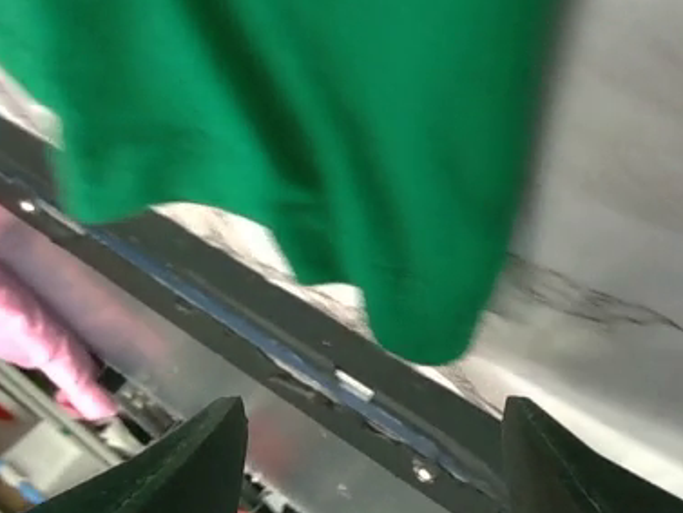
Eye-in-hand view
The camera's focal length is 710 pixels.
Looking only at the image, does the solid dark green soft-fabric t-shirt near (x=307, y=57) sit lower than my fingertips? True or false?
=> False.
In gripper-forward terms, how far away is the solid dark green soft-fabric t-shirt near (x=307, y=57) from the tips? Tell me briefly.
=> About 1.7 cm along the axis.
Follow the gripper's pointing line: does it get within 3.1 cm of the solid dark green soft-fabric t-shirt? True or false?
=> False
